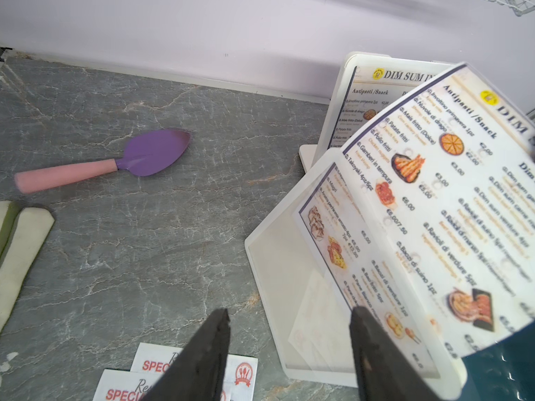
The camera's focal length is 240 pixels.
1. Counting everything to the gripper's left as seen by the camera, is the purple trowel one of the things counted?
yes
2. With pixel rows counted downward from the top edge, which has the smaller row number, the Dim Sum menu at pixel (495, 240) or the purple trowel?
the purple trowel
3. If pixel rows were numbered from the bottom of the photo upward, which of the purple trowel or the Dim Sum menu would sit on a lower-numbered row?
the Dim Sum menu
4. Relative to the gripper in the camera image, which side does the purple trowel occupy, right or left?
left
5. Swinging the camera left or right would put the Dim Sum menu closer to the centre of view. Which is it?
right
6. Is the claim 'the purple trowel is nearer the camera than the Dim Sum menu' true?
no
